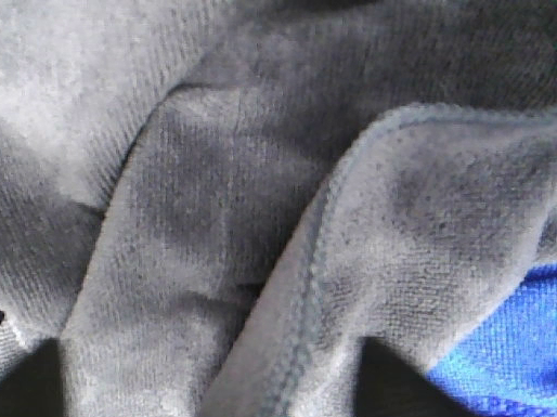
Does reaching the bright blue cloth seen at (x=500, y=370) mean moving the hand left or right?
Right!

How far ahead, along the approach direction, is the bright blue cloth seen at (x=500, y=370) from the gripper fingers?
Roughly 20 mm ahead of the tips.

